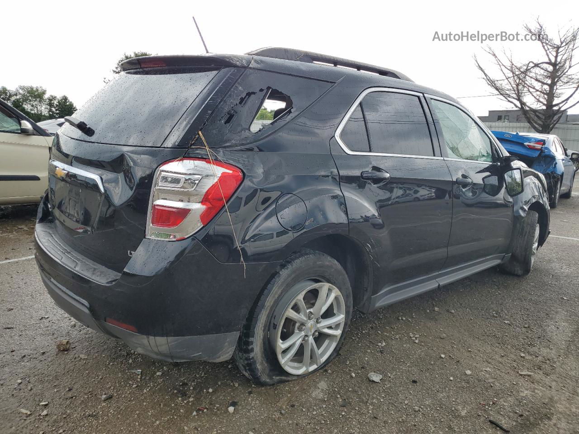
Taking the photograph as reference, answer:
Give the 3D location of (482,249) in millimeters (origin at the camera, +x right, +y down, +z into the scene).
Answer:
(1619, 275, 3553)

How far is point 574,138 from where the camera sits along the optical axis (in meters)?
25.8

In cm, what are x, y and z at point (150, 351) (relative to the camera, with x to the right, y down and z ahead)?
(-63, 61, 193)

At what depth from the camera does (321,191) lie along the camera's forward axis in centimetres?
221

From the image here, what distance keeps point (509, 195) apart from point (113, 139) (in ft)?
10.7

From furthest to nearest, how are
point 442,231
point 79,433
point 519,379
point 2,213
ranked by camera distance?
point 2,213 → point 442,231 → point 519,379 → point 79,433

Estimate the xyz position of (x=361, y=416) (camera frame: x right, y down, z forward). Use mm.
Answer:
(367, 1021, 2170)

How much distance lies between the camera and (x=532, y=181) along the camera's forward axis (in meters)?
4.25

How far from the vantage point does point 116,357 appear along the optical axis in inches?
102

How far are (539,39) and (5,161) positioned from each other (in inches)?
868

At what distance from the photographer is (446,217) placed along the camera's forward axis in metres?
3.02

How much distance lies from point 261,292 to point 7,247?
13.3ft

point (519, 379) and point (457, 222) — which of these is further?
point (457, 222)

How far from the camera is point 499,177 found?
11.9ft

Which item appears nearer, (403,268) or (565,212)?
(403,268)

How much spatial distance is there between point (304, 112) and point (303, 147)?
21 centimetres

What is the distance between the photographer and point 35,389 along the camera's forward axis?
7.49 ft

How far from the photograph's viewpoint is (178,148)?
1.88 metres

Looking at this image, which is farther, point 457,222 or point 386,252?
point 457,222

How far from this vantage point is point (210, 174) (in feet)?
6.09

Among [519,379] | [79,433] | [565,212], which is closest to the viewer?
[79,433]

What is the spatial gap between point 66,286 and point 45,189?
429 centimetres

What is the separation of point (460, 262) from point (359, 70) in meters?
1.69
